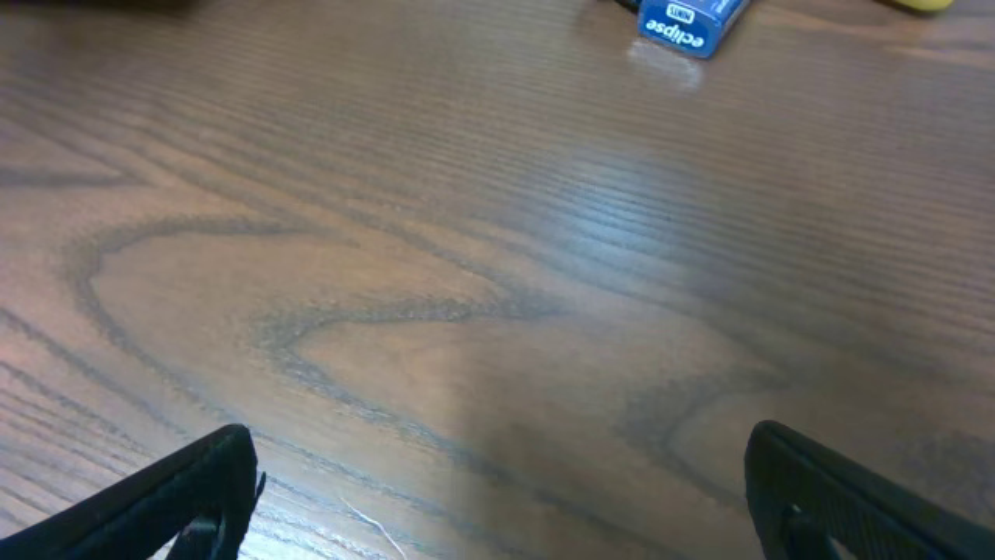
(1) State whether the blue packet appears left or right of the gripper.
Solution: Right, as far as I can tell.
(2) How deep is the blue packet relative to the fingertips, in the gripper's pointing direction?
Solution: The blue packet: 7.5 inches.
